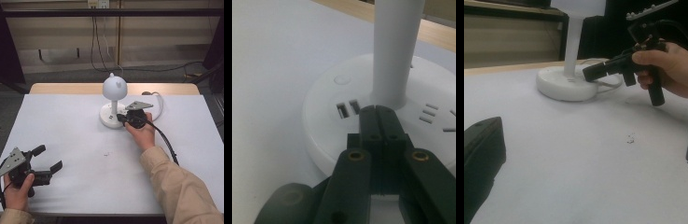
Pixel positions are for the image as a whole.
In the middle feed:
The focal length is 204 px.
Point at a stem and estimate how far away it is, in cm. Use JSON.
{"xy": [395, 46], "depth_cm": 9.8}
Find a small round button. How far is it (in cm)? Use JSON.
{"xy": [341, 79], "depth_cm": 14.9}
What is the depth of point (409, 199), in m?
0.070
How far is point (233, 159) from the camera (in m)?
0.141
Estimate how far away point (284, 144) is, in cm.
14.8
